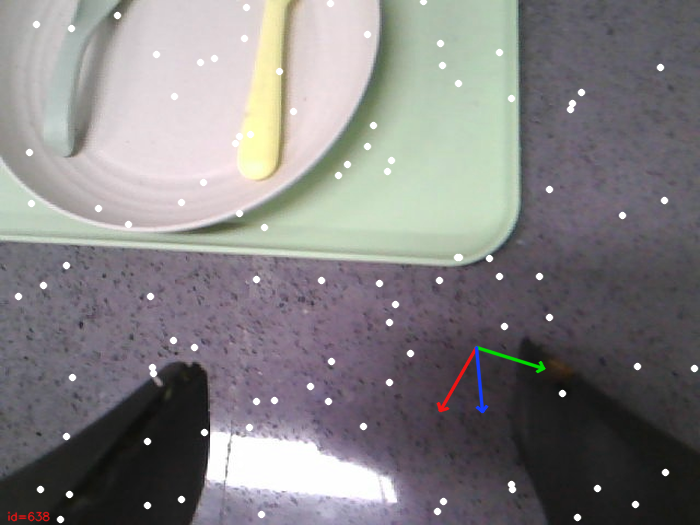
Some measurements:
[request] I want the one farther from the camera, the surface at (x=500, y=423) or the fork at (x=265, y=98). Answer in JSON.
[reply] {"answer": "fork at (x=265, y=98)"}
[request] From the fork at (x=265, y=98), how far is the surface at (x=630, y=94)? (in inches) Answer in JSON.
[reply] {"answer_in": 7.6}
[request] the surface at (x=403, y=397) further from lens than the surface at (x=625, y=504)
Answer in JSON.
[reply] {"answer": true}
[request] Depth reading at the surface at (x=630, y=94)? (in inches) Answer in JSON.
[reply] {"answer_in": 11.1}
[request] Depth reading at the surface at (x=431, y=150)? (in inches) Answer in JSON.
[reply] {"answer_in": 11.3}
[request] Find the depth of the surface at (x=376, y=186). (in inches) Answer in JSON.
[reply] {"answer_in": 11.2}
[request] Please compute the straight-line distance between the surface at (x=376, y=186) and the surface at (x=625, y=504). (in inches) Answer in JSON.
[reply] {"answer_in": 8.8}
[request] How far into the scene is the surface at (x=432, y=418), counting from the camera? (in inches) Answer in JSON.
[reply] {"answer_in": 10.0}
